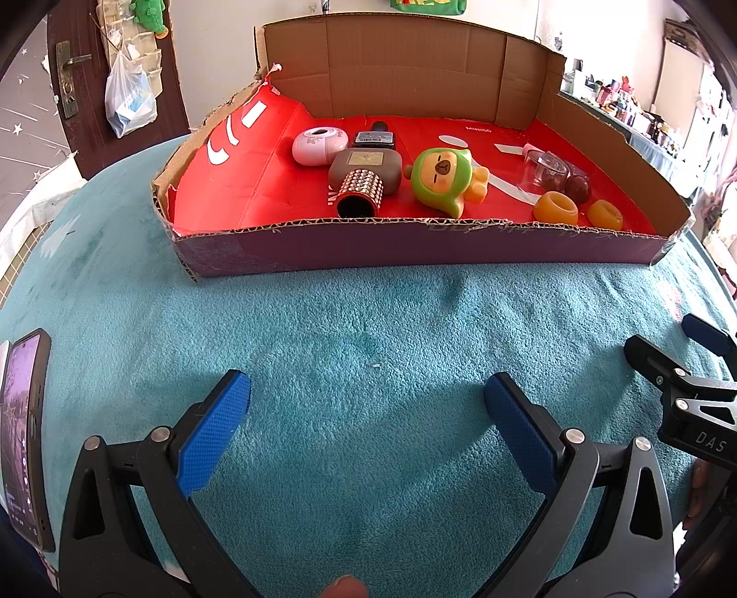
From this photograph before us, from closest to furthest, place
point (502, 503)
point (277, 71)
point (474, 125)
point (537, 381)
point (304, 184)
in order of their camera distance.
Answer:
1. point (502, 503)
2. point (537, 381)
3. point (304, 184)
4. point (277, 71)
5. point (474, 125)

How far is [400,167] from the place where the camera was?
0.578 ft

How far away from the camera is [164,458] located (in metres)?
0.052

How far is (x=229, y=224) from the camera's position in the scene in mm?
143

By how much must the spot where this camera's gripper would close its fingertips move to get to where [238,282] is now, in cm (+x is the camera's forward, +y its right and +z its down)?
(1.0, -6.7, -4.1)

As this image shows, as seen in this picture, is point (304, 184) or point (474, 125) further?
point (474, 125)

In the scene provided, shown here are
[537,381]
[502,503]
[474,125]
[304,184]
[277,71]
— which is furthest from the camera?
[474,125]

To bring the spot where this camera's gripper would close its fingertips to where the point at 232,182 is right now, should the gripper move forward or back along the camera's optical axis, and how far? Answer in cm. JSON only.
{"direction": "forward", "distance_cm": 3.3}

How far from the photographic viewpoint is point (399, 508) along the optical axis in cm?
7.9

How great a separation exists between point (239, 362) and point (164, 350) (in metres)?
0.045

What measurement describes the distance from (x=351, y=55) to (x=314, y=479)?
368mm

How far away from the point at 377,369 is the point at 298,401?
1.36 inches

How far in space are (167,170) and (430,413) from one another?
0.159 meters

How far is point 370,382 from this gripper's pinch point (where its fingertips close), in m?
0.021

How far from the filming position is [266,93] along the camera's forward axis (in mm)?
236

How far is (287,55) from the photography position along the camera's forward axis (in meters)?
0.227

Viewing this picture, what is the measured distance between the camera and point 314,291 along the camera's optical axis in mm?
137

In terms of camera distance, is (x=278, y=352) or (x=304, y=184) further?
(x=304, y=184)

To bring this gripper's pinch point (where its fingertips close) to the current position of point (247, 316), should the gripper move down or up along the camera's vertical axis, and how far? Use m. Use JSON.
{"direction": "up", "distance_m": 0.024}

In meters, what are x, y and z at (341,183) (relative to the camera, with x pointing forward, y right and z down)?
(0.175, -0.016, -0.072)

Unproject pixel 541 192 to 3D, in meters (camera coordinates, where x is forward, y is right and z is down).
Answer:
(0.205, 0.155, -0.090)

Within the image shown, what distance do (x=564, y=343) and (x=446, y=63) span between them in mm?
322

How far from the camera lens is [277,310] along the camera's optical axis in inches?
5.14

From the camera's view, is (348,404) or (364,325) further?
(364,325)

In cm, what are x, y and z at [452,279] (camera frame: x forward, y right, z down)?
(14.3, 4.5, -0.7)

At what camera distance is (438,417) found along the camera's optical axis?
0.100 m

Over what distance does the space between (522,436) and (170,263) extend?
202 millimetres
